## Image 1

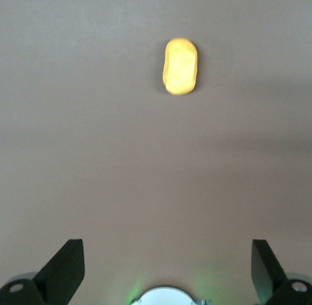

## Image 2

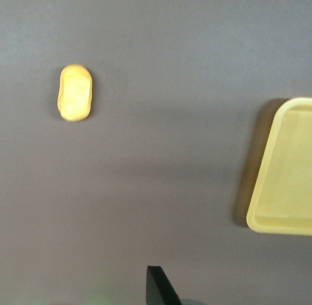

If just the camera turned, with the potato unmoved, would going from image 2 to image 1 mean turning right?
no
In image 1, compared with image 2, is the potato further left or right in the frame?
right
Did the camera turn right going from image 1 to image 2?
yes
